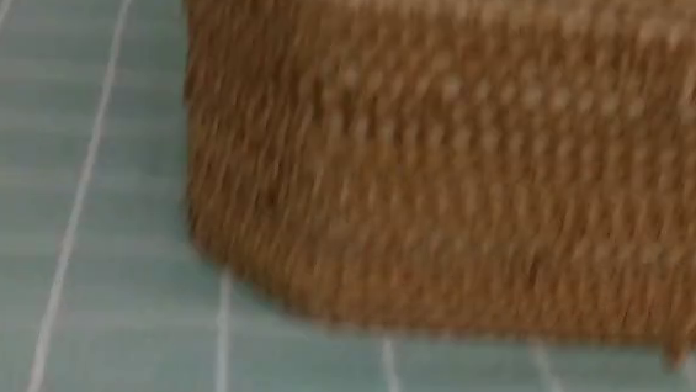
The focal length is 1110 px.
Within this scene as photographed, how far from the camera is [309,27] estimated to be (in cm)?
30.3

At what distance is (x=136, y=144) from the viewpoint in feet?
1.549

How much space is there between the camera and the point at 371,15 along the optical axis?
0.296 m

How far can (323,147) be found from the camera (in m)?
0.321

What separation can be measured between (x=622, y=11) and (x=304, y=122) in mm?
93

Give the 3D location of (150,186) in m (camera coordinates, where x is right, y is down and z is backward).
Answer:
(-0.076, -0.003, -0.447)

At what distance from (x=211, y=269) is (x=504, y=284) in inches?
4.39

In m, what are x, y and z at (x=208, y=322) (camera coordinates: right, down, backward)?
(-0.046, 0.042, -0.375)

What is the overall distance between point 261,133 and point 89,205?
0.121m

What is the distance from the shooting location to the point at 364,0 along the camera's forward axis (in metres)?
0.295

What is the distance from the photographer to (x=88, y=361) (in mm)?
353

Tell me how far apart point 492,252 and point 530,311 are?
0.091ft

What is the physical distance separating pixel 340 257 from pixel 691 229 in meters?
0.108

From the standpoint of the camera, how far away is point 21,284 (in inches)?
15.13

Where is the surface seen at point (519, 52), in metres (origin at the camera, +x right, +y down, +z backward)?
(0.046, -0.039, -0.299)

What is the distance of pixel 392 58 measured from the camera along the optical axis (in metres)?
0.302

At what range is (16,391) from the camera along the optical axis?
33.7cm
